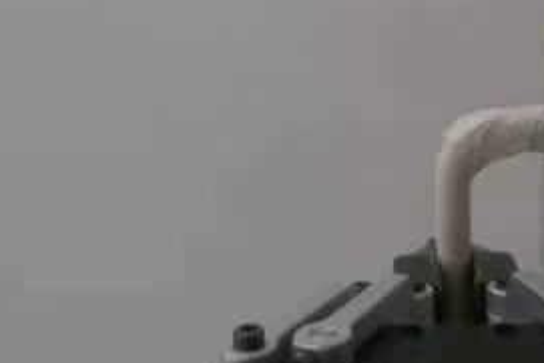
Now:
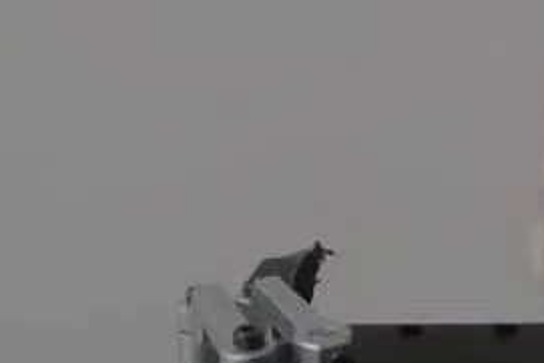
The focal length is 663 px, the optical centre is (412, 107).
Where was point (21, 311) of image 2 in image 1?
[332, 184]
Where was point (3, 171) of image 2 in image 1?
[314, 57]
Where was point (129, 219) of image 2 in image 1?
[424, 98]
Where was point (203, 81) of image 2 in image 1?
out of view
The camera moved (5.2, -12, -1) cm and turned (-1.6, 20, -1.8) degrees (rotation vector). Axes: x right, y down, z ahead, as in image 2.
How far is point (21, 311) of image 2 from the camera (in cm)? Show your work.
In image 1: (332, 184)
Lens distortion: too large to triangulate
Depth ≈ 53.3 cm
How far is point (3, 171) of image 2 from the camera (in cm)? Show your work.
In image 1: (314, 57)
Lens distortion: too large to triangulate
Depth ≈ 54.1 cm
